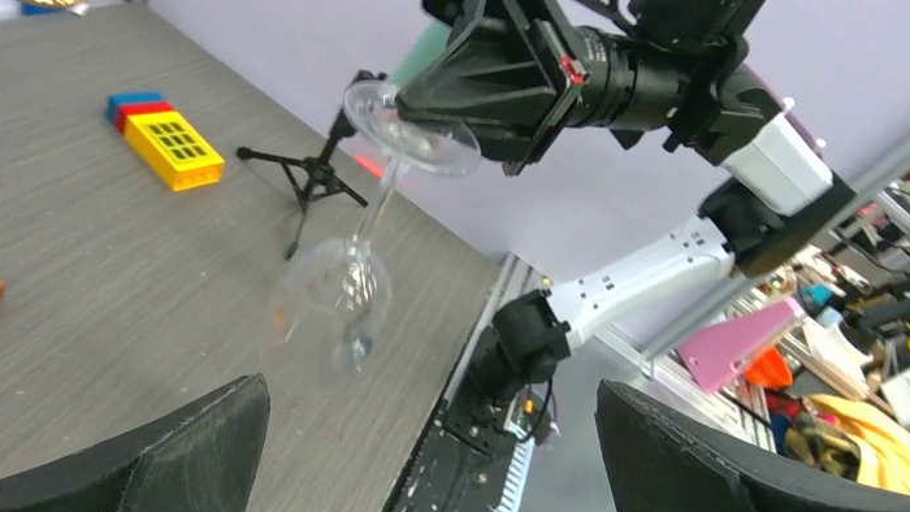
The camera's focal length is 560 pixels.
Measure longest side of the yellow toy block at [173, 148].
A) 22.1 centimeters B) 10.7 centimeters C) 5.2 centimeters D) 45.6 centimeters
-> B
